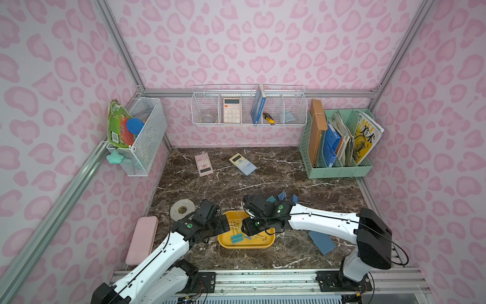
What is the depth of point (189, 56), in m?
0.862
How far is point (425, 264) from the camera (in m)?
0.751
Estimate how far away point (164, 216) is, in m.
0.935
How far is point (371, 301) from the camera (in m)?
0.698
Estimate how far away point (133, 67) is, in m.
0.861
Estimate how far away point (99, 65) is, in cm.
71.2
